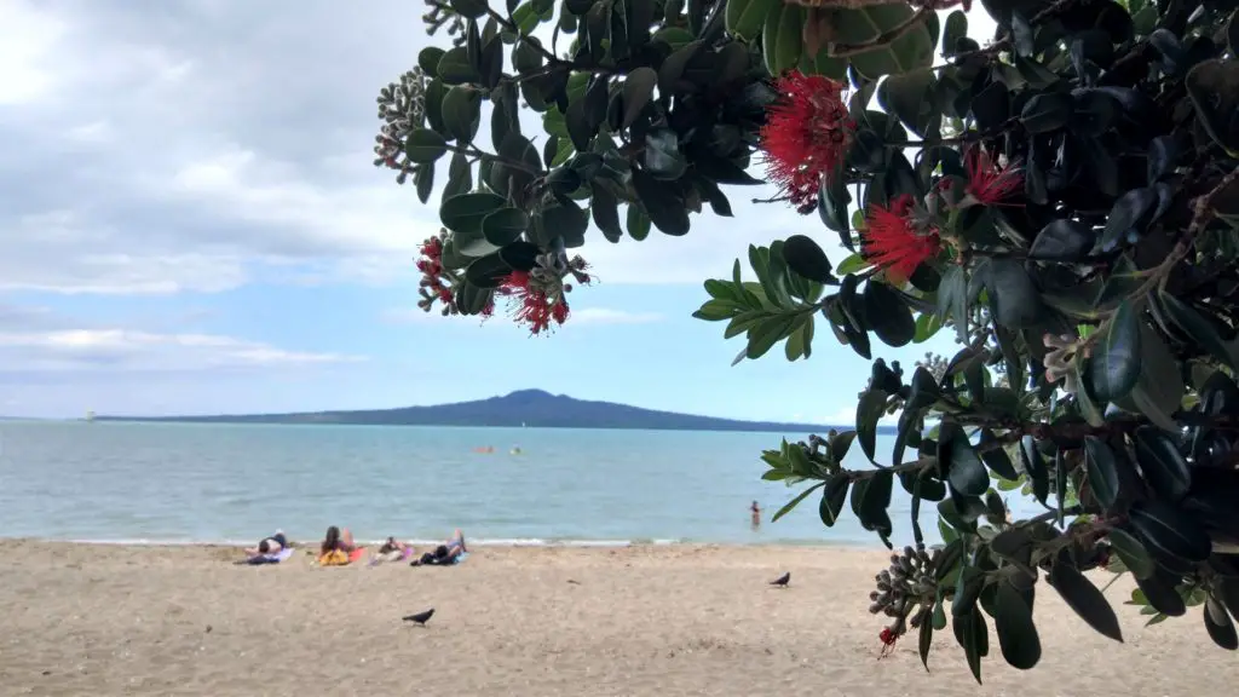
Tell me if the red pohutukawa blossom at column 806, row 136 is nearer to the camera than 460 mm.
[A] No
[B] Yes
A
The point at column 1083, row 176 — depth?
[A] 877 mm
[B] 1510 mm
[C] 2600 mm
A
The red pohutukawa blossom at column 806, row 136 and the green leaf at column 1117, row 356: distance?
[A] 273 mm
[B] 171 mm
A
What is the depth value of the green leaf at column 1117, row 356?
[A] 2181 mm
[B] 3852 mm
[C] 1235 mm
[D] 699 mm
D
Depth of the point at column 1076, row 104 from the viewer?
[A] 853 mm
[B] 1375 mm
A
How far does the camera sit from the point at column 465, row 219?
[A] 1680 mm
[B] 999 mm
[C] 4751 mm
[D] 2825 mm
B
Estimate depth: the point at column 921, row 575.
[A] 1866 mm
[B] 1135 mm
B
